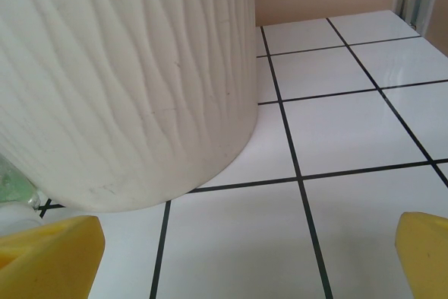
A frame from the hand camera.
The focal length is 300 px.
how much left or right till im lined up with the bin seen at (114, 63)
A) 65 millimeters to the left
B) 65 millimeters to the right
A
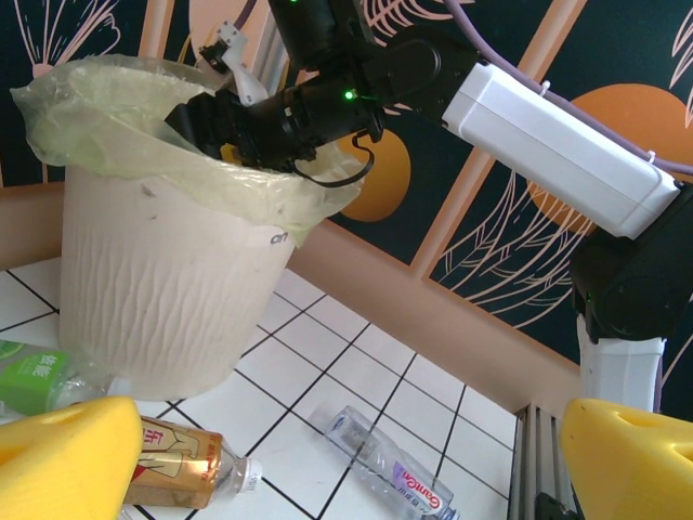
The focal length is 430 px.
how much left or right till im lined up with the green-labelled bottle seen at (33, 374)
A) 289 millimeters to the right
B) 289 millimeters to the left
B
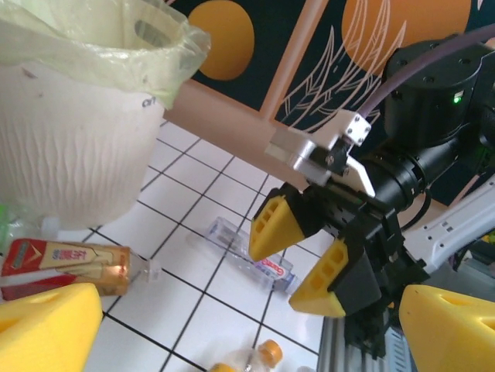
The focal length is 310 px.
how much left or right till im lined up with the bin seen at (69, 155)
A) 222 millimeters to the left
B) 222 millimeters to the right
A
